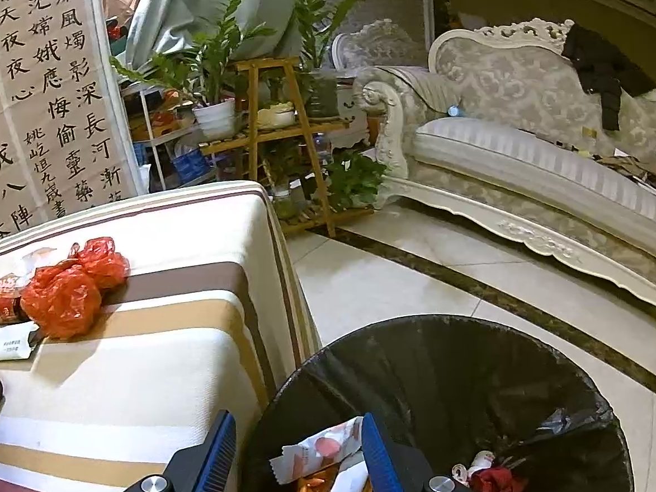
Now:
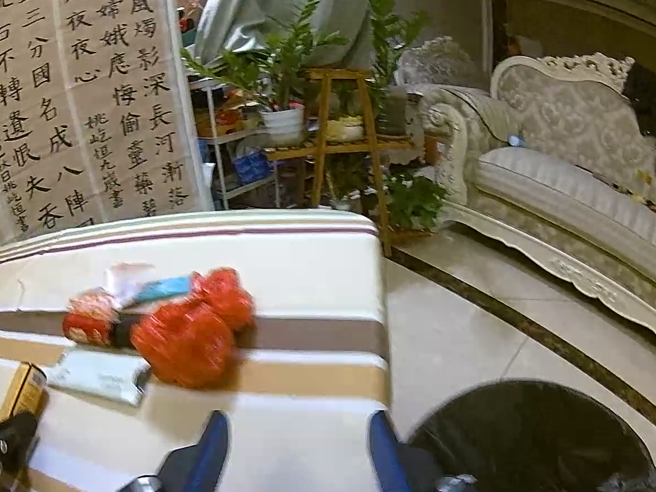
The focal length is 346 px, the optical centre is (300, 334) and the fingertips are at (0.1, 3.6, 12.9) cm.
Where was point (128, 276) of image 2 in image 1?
[35, 260]
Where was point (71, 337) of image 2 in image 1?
out of view
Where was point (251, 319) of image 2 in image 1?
[123, 278]
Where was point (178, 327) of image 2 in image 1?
[49, 284]
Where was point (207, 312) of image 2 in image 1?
[76, 270]
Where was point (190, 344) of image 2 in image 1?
[58, 297]
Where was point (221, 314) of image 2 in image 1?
[90, 272]
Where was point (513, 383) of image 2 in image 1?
[412, 318]
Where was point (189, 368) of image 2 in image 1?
[58, 317]
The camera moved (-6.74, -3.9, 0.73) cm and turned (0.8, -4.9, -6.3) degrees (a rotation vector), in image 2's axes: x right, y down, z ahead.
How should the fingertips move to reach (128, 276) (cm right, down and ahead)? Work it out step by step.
Same point in image 1: (35, 260)
Lens distortion: too large to triangulate
Estimated depth ≈ 23.1 cm
Right of the camera ≈ -12.7 cm
Down from the camera ≈ -4.3 cm
From the fingertips = (right, down, depth) − fingertips = (-12.7, -4.3, 23.1) − (0.1, 3.6, 12.9) = (-12.8, -7.9, 10.2) cm
Is that point where the fingertips would close? no
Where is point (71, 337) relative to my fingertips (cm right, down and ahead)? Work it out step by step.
Same point in image 1: out of view, so can't triangulate
Estimated depth ≈ 21.5 cm
Right of the camera ≈ -16.9 cm
Down from the camera ≈ 0.2 cm
From the fingertips = (right, down, depth) − fingertips = (-16.9, 0.2, 21.5) − (0.1, 3.6, 12.9) = (-17.0, -3.4, 8.6) cm
Is that point where the fingertips would close? no
